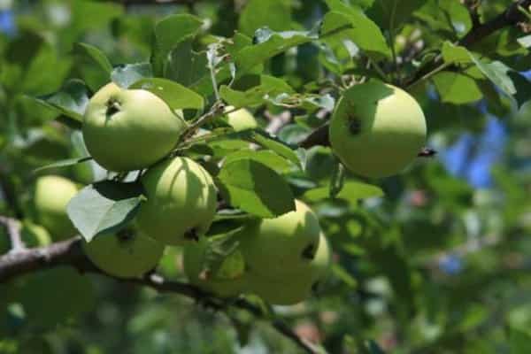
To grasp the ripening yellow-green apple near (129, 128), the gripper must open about 63 mm.
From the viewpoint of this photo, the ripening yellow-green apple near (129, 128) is 808 mm away.
